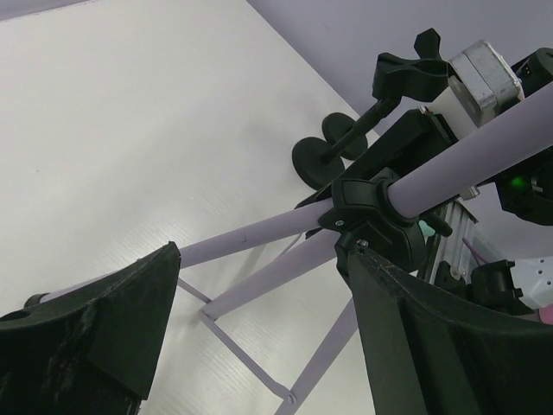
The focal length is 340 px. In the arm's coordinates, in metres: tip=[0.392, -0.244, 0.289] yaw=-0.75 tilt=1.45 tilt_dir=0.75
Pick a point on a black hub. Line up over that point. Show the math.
Black hub: pixel (371, 208)
Spot straight below the gripper: (145, 349)
Gap right in the image ≈ 0.048 m
Gap up in the image ≈ 0.027 m
Image right, in the arm's axes = (cos(yaw), sin(yaw)) = (cos(-0.75), sin(-0.75)) = (0.732, -0.682)
Image up, in the arm's axes = (-sin(yaw), cos(yaw)) = (0.682, 0.732)
Move = gap right × image right + gap up × image up = 0.048 × (0.732, -0.682) + 0.027 × (0.682, 0.732) = (0.054, -0.013) m
New position = tip + move = (0.392, -0.244) + (0.054, -0.013) = (0.446, -0.257) m
Length of the move = √(0.054² + (-0.013)²) = 0.056 m
Lined up before moving (within 0.02 m)? 0.056 ≥ 0.02, so no
